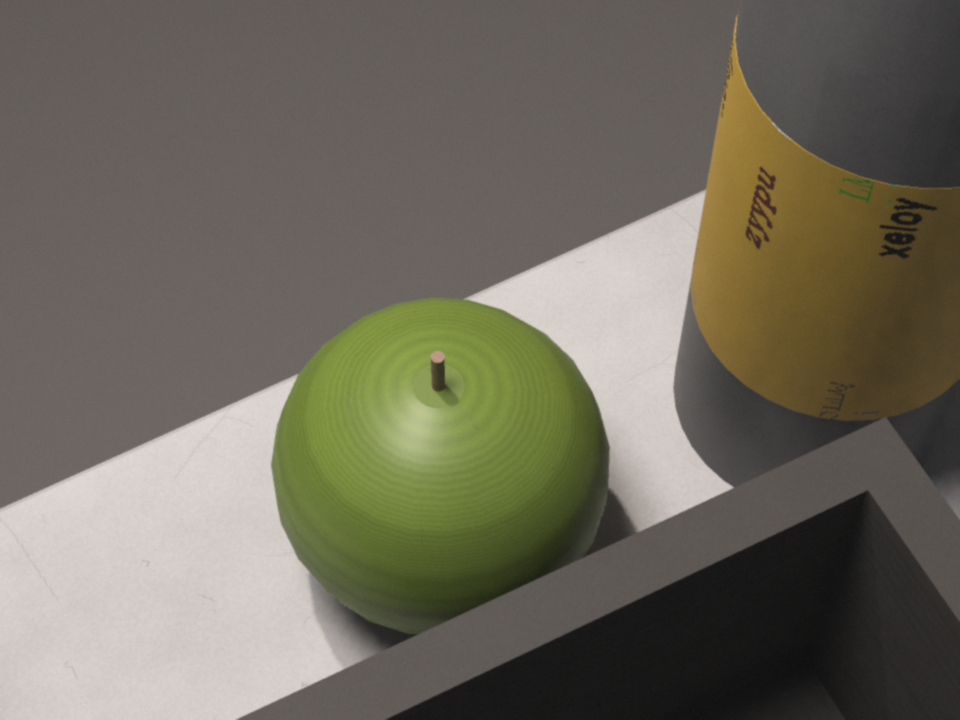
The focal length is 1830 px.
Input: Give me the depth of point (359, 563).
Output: 339 mm.
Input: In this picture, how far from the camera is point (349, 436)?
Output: 337 mm.
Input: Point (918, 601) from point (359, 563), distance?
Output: 101 mm.
